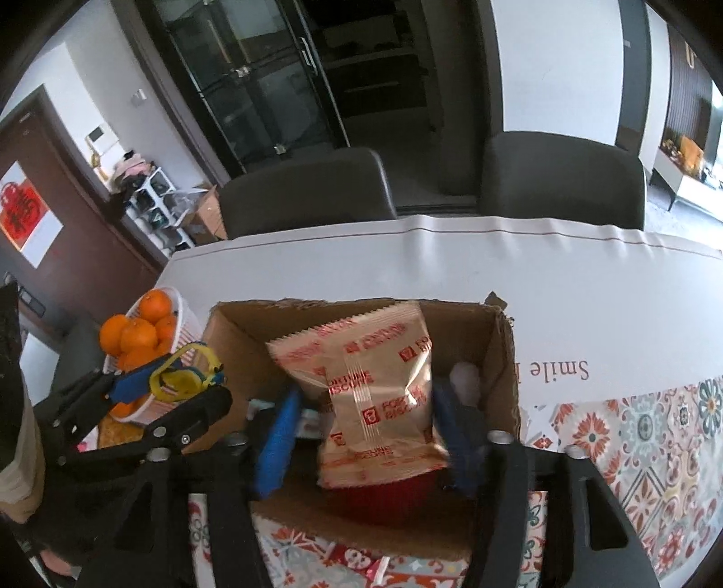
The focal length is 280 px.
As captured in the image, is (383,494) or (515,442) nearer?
(515,442)

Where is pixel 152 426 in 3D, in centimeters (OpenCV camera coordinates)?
(-9.6, 5.2, 9.0)

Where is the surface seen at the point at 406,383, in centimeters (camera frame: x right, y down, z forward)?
(1.5, 2.6, 9.8)

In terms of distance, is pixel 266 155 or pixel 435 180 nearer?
pixel 266 155

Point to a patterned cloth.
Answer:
(655,433)

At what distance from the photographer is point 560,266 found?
0.328 meters

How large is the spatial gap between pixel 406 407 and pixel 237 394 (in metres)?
0.212

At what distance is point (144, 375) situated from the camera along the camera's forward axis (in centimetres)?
13.6

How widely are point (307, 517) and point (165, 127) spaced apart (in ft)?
5.927

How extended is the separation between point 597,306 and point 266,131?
5.090ft

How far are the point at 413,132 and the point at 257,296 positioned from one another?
2.321 m

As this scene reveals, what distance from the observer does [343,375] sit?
0.104 m

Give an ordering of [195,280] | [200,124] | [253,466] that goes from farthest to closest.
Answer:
[200,124]
[195,280]
[253,466]

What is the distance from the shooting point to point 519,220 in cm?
38.9

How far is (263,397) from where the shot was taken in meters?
0.287

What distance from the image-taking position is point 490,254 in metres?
0.370

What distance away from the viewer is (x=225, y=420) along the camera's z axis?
0.226 metres

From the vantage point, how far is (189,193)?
1.290m
